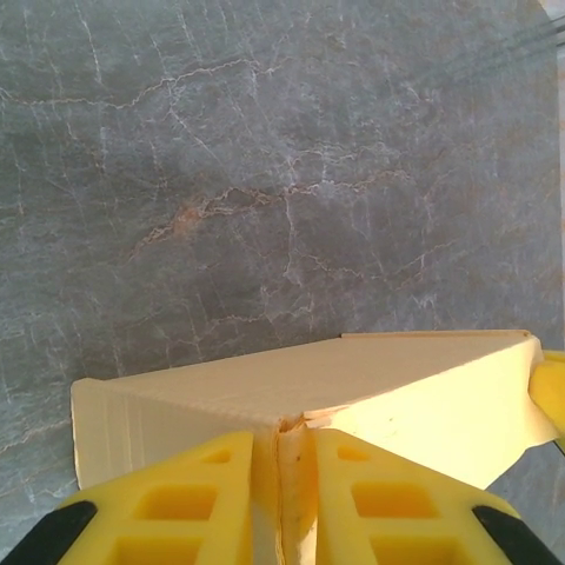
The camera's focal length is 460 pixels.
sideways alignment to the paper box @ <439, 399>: right: 0.05 metres
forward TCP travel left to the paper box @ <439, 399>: 0.04 metres
